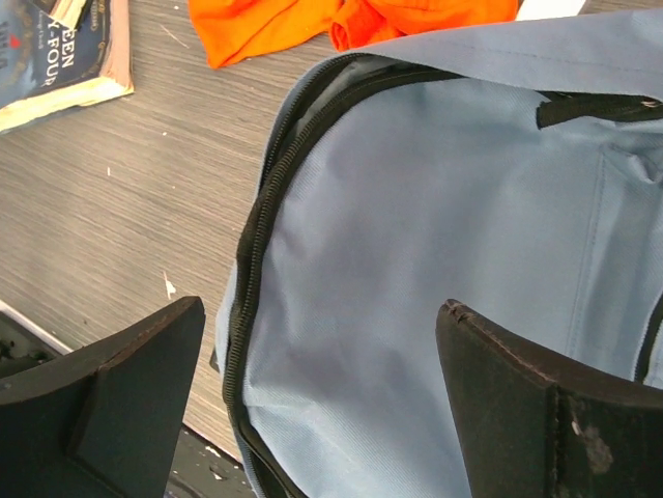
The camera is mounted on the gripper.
From the jaws, how far left or right is the bag near (518, 166)?
[1] 10.5 cm left
[2] 10.5 cm right
[2] 10.5 cm right

The gripper must shift which way to line up with the thick black gold-lettered book near (38, 67), left or right?
[1] right
[2] left
[2] left

If the end effector travels 6 cm straight along where it's pointed, does it stop short of the bag near (518, 166)?
[1] No
[2] Yes
[2] Yes

